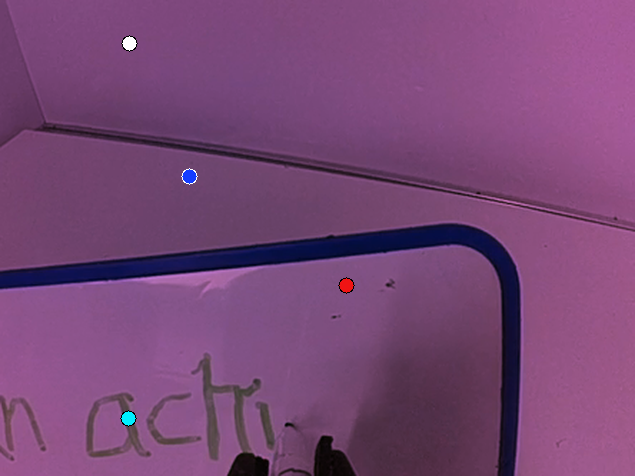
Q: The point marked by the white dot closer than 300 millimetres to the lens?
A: No.
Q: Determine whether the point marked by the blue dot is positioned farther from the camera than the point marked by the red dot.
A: Yes.
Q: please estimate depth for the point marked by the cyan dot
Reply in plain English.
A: Its depth is about 138 millimetres.
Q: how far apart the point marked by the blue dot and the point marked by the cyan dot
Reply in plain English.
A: ~430 millimetres
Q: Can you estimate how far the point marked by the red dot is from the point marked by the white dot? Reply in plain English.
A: 559 millimetres
